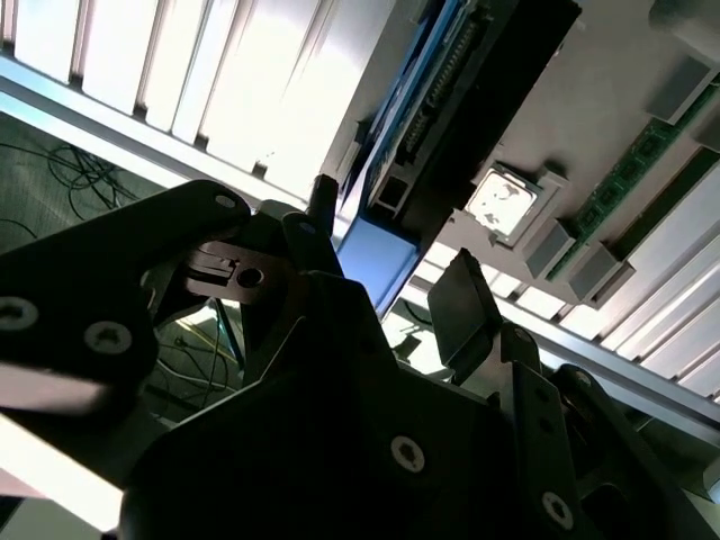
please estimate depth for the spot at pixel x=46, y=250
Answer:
7.2 cm from the camera.
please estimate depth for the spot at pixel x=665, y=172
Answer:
26.1 cm from the camera.
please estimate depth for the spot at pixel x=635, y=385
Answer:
36.7 cm from the camera.
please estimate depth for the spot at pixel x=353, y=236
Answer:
12.7 cm from the camera.
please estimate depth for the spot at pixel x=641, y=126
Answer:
24.9 cm from the camera.
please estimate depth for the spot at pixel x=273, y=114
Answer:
26.8 cm from the camera.
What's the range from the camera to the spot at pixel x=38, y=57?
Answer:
The depth is 25.9 cm.
